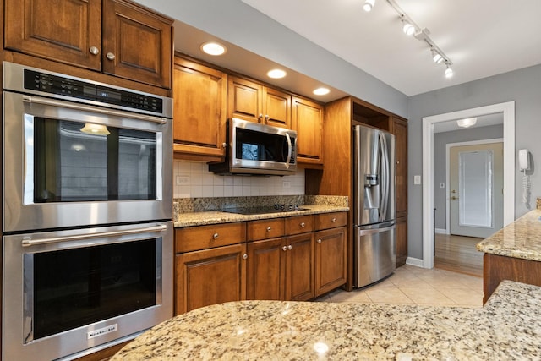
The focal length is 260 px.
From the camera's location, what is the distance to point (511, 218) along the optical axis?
2.95 m

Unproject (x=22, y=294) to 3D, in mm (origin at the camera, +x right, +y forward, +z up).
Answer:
(-1060, 1104, -488)

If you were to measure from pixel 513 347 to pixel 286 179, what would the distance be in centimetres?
264

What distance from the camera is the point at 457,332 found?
45cm

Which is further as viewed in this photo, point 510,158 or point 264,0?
point 510,158

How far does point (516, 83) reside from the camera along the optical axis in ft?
9.71

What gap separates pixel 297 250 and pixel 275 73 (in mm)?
1560

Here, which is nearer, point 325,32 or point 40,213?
point 40,213

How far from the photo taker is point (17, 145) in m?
1.10

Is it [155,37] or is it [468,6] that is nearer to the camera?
[155,37]

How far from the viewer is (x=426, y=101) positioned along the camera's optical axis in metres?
3.66

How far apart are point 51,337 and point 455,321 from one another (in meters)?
1.58

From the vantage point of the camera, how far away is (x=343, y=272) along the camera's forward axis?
9.02 feet

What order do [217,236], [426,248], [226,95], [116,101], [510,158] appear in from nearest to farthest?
1. [116,101]
2. [217,236]
3. [226,95]
4. [510,158]
5. [426,248]

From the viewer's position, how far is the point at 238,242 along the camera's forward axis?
1864 mm

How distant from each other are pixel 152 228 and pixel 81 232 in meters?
0.32

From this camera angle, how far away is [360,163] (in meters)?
2.81

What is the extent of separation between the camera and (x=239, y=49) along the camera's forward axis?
6.10ft

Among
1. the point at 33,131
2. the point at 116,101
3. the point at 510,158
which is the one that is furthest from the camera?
the point at 510,158

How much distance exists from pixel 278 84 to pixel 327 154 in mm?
973

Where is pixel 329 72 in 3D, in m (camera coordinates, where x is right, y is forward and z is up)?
(0.57, 2.52, 1.06)

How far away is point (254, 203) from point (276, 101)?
41.3 inches

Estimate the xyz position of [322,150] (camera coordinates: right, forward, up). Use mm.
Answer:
(606, 3012, 355)
